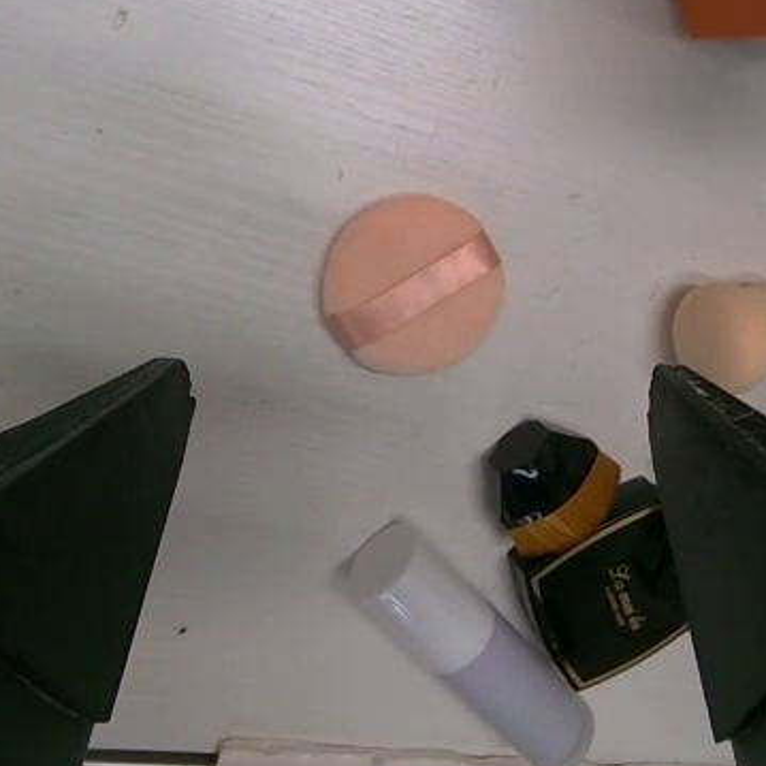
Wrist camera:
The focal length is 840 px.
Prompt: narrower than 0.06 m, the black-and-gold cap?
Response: yes

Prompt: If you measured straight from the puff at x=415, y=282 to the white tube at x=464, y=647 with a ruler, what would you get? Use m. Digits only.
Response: 0.127

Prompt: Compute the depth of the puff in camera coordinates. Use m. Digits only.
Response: 0.267

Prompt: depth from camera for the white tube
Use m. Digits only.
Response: 0.286

